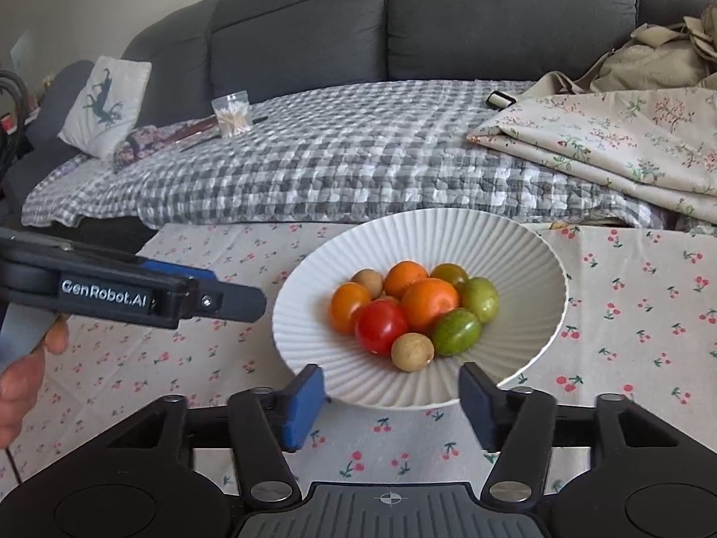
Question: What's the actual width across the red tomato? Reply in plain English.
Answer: Something like 1.4 inches.

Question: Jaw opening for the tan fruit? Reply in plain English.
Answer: Around 1.1 inches, I'd say.

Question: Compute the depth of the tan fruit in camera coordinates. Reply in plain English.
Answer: About 9.8 inches from the camera.

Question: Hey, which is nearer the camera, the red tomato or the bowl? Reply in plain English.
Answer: The nearer one is the red tomato.

